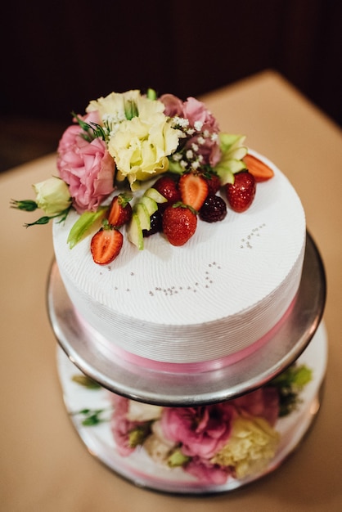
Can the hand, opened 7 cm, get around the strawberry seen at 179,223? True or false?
true

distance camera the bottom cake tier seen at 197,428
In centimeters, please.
roughly 73.7 cm

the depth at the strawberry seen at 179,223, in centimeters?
roughly 65.3 cm

